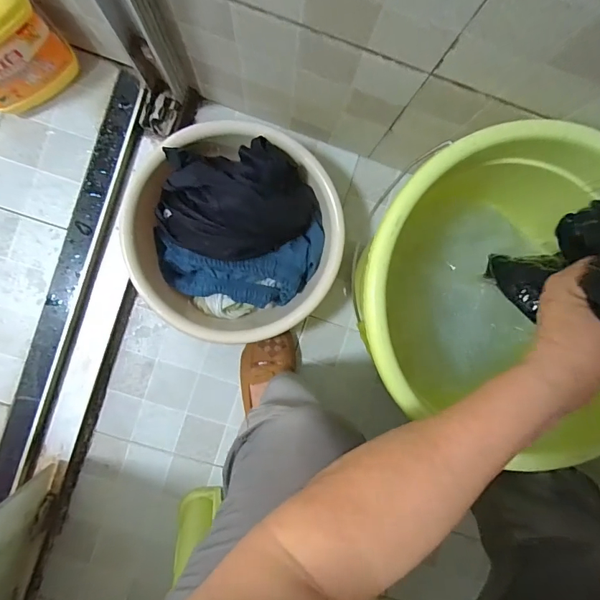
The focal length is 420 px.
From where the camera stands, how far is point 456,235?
59.3cm

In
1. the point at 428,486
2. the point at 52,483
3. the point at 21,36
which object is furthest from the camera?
the point at 52,483

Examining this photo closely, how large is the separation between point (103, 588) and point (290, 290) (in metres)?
0.615

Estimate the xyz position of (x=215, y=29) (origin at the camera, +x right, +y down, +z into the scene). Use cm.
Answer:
(-10.1, -32.6, 50.1)

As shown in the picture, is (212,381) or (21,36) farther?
(212,381)

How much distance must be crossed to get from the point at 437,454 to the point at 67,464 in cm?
65.7

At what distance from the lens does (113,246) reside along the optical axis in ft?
2.211

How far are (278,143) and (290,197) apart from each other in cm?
8.0

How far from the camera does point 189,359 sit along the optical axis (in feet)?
2.393

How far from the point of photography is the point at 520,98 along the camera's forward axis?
448 mm

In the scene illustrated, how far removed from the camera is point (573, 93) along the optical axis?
41.6 centimetres

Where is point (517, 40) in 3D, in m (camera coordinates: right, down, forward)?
(0.195, -0.232, 0.372)

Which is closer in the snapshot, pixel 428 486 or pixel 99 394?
pixel 428 486

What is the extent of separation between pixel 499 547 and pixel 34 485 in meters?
0.641

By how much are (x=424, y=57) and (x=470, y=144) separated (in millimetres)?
101

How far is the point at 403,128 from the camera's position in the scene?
1.917 feet

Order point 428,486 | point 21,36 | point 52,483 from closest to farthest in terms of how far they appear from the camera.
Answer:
point 428,486 → point 21,36 → point 52,483

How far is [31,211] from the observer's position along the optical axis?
0.678 metres

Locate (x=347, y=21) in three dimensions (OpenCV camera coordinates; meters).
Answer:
(0.047, -0.278, 0.416)

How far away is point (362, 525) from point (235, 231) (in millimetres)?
451

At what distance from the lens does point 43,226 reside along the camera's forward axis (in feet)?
2.228

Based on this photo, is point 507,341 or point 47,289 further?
point 47,289

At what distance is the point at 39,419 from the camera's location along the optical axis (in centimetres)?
65.7
